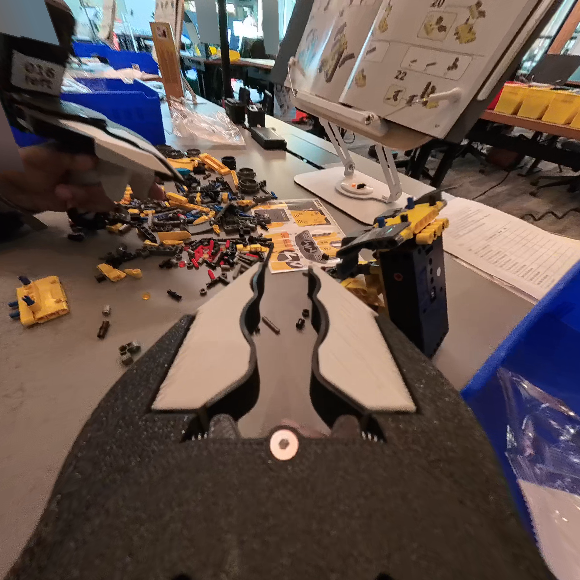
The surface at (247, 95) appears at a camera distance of 78 centimeters.
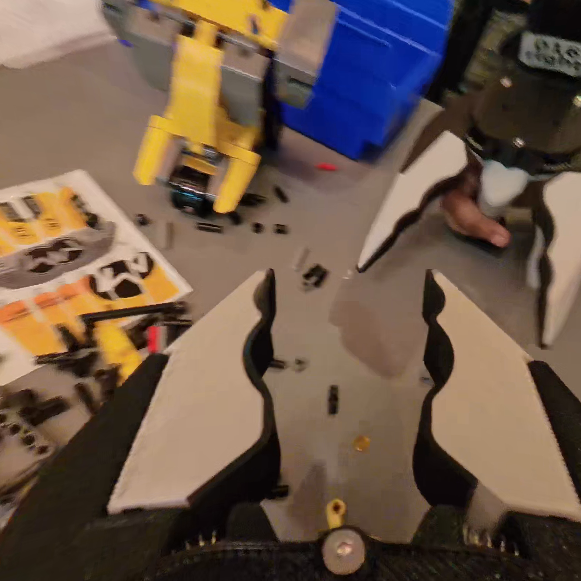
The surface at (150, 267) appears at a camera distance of 25 centimeters.
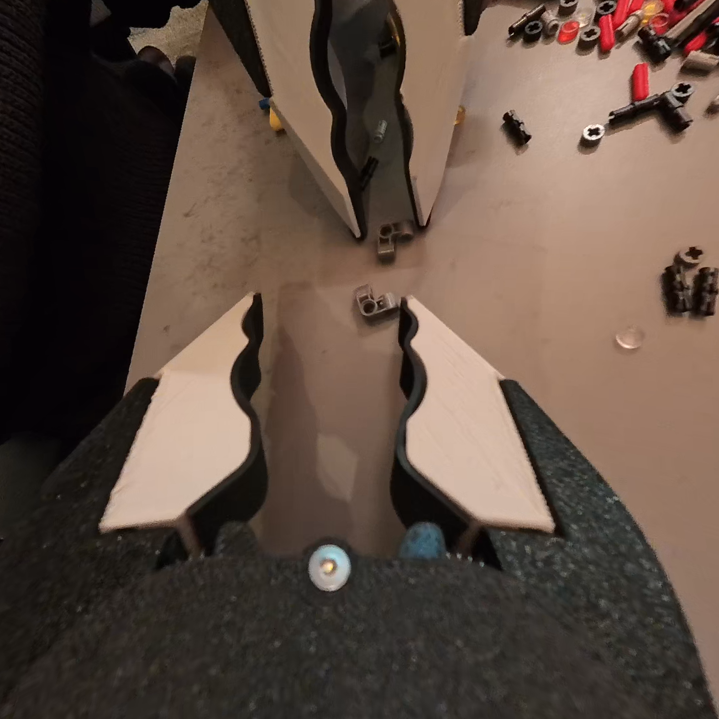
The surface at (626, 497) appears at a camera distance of 13 centimeters.
